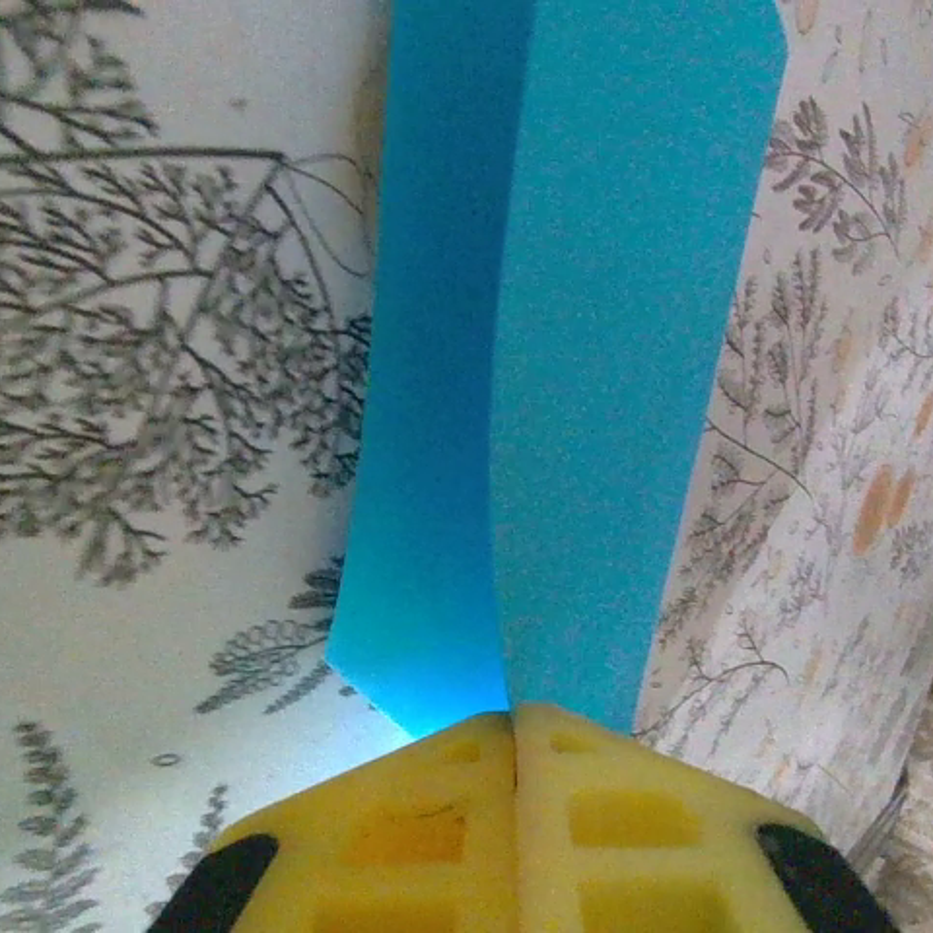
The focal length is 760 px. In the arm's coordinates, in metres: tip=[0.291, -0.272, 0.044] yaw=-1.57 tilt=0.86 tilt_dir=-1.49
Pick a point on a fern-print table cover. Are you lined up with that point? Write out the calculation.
Fern-print table cover: pixel (127, 189)
Where the gripper would land, going straight down: (444, 701)
Offset right in the picture ≈ -0.023 m
Offset up in the picture ≈ 0.065 m
Picture right, in the arm's axes = (cos(yaw), sin(yaw)) = (cos(-1.57), sin(-1.57)) = (0.001, -1.000)
Picture up, in the arm's axes = (-sin(yaw), cos(yaw)) = (1.000, 0.001)
Move = offset right * picture right + offset up * picture up = -0.023 * (0.001, -1.000) + 0.065 * (1.000, 0.001) = (0.065, 0.023) m
Goal = tip + move = (0.291, -0.272) + (0.065, 0.023) = (0.356, -0.249) m
Distance to move = sqrt(0.065^2 + 0.023^2) = 0.069 m
Lined up (within 0.02 m)? 0.069 >= 0.02, so no
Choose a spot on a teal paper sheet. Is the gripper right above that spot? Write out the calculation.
Teal paper sheet: pixel (576, 144)
Where the gripper would land, going straight down: (444, 701)
Offset right in the picture ≈ 0.025 m
Offset up in the picture ≈ 0.068 m
Picture right, in the arm's axes = (cos(yaw), sin(yaw)) = (cos(-1.57), sin(-1.57)) = (0.001, -1.000)
Picture up, in the arm's axes = (-sin(yaw), cos(yaw)) = (1.000, 0.001)
Move = offset right * picture right + offset up * picture up = 0.025 * (0.001, -1.000) + 0.068 * (1.000, 0.001) = (0.068, -0.025) m
Goal = tip + move = (0.291, -0.272) + (0.068, -0.025) = (0.359, -0.297) m
Distance to move = sqrt(0.068^2 + (-0.025)^2) = 0.072 m
Lined up (within 0.02 m)? 0.072 >= 0.02, so no
